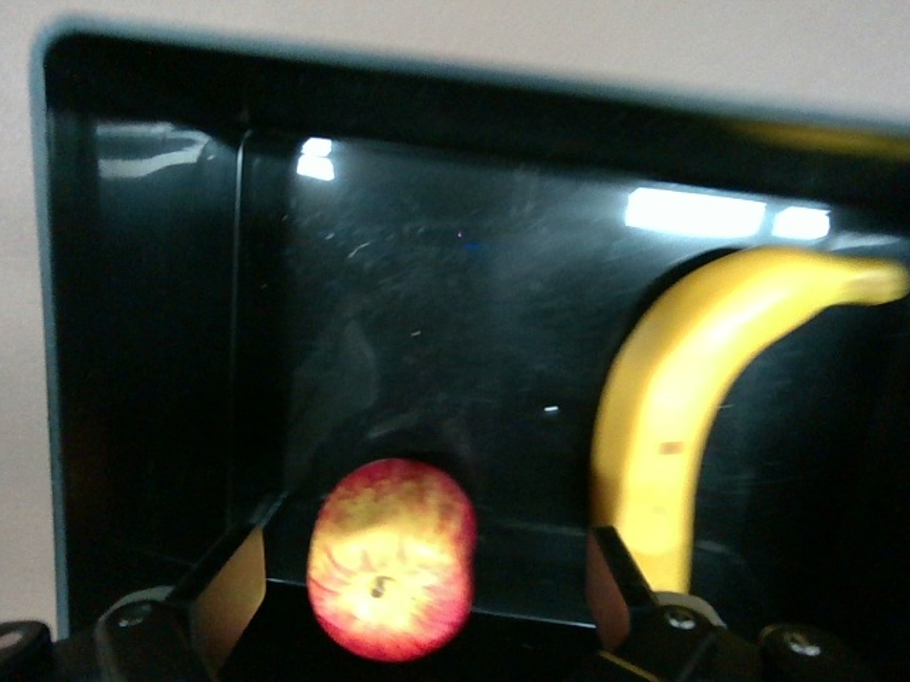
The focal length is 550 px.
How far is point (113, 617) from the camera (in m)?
0.104
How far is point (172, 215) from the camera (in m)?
0.202
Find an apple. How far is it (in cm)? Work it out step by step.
Position in the image: (390, 567)
Endpoints: (309, 555), (471, 564)
Apparent size = sqrt((471 - 309)^2 + (564 - 555)^2) = 162 px
True size ≈ 6.1 cm
Distance from the camera = focal length * true size / apparent size = 550 * 6.1 / 162 = 20.7 cm
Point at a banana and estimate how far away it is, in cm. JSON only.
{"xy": [690, 347], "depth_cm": 20.2}
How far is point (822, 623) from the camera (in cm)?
26.2
